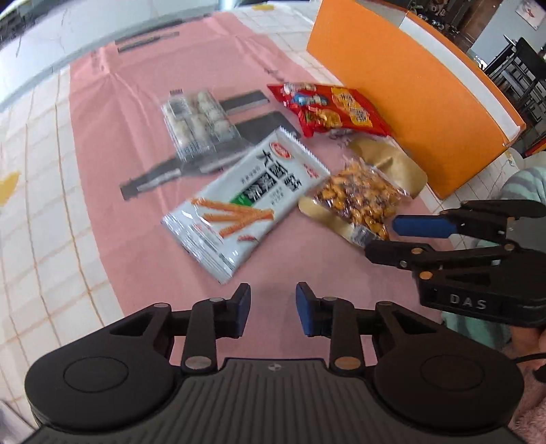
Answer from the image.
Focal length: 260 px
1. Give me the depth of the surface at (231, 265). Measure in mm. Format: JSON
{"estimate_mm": 171}
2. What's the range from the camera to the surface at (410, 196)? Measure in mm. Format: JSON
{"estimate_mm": 214}
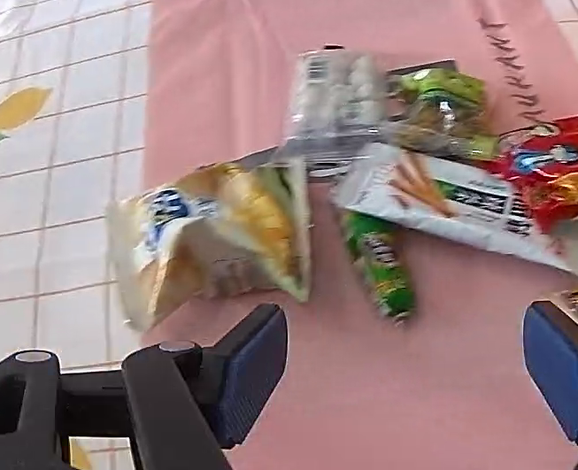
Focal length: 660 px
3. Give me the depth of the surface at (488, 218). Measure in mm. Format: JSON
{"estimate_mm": 329}
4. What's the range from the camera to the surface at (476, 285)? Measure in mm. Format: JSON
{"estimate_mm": 331}
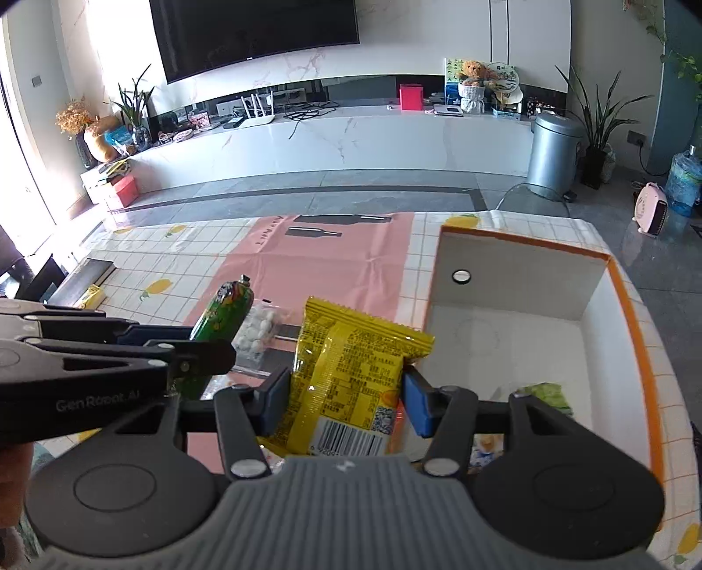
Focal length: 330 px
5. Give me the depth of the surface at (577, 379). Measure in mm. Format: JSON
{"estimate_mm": 303}
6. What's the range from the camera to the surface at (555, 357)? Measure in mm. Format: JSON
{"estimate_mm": 329}
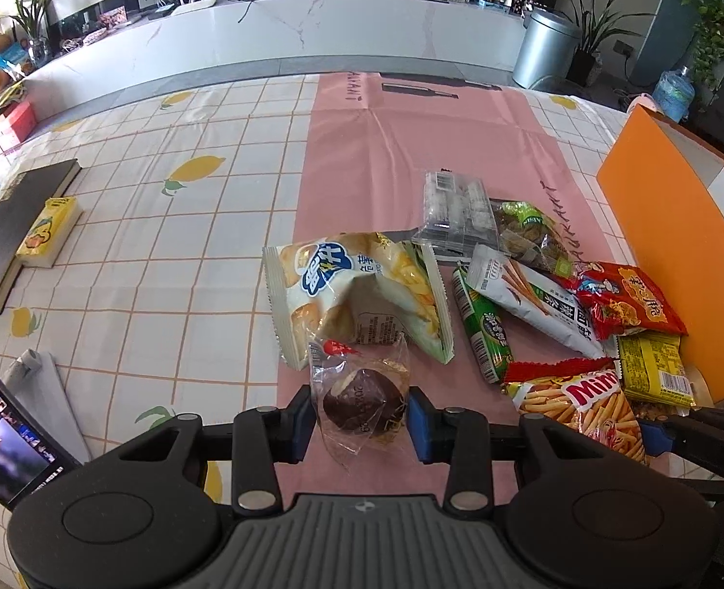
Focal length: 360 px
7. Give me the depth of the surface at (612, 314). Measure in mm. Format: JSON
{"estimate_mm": 210}
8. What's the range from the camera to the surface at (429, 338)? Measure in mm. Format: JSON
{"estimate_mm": 188}
